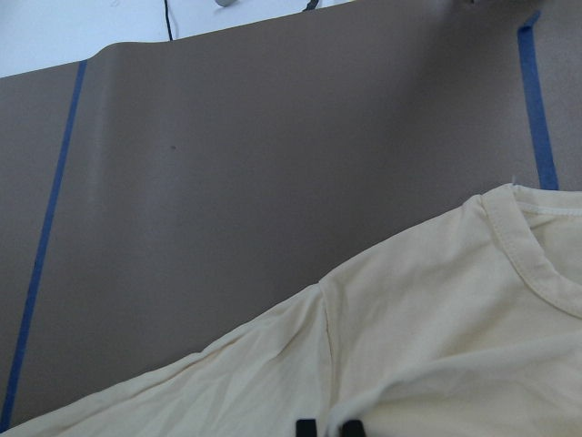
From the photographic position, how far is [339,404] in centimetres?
25.3

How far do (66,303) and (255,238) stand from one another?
0.556 feet

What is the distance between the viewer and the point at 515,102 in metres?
0.28

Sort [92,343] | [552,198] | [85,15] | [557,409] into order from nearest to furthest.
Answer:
1. [557,409]
2. [552,198]
3. [92,343]
4. [85,15]

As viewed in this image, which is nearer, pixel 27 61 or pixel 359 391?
pixel 359 391

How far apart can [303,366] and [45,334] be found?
0.22 meters

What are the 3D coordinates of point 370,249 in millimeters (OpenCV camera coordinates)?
(52, 22, 281)

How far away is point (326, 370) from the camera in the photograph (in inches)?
10.48

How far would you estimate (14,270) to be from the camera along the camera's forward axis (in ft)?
1.22

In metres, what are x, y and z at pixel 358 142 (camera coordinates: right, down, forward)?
(0.049, -0.055, 0.311)

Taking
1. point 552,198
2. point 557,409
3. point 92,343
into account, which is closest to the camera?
point 557,409

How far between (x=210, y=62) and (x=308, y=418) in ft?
0.99

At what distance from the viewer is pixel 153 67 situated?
1.307ft

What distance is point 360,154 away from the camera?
308mm

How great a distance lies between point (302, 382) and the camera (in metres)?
0.27

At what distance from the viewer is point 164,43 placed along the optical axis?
1.328 feet

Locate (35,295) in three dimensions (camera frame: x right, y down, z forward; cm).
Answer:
(-21.8, 6.6, 35.5)

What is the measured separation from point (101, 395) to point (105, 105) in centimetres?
25.9

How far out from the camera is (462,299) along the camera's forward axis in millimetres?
256

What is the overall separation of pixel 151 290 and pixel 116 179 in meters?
0.11

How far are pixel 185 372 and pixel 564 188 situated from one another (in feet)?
0.91

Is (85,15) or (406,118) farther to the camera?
(85,15)

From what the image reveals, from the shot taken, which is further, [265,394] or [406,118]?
[406,118]
